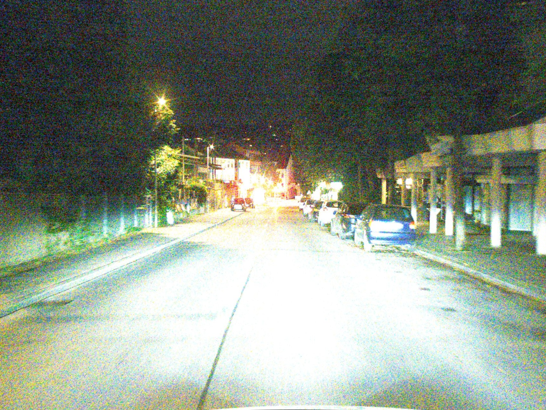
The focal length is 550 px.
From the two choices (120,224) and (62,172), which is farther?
(120,224)

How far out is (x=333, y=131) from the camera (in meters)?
35.8

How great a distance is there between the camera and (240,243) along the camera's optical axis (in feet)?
62.6

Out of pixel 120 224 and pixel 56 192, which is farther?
pixel 120 224

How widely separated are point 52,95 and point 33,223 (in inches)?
154

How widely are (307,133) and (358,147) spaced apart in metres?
3.48

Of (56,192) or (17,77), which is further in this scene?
(56,192)

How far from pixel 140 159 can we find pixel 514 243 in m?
13.5

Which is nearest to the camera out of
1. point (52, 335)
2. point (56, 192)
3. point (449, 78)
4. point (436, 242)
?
point (52, 335)

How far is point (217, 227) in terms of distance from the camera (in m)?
30.2

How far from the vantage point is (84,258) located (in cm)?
1350

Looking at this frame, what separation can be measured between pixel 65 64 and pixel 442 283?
35.4ft

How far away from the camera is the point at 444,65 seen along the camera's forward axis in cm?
1335

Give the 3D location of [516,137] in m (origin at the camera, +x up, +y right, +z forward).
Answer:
(1.72, 6.57, 14.59)

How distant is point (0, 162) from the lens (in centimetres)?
1347

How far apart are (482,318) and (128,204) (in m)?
17.2

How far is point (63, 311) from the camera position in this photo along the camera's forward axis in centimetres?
788

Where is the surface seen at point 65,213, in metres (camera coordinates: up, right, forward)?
(-0.19, -5.25, 14.16)

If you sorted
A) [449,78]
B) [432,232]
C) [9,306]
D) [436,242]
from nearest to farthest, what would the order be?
[9,306] < [449,78] < [436,242] < [432,232]

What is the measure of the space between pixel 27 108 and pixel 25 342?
1000 cm

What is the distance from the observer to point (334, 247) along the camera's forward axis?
17.2 metres

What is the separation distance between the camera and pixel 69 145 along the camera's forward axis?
48.7 ft

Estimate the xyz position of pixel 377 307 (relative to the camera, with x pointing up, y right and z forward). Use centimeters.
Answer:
(-138, 148, 775)
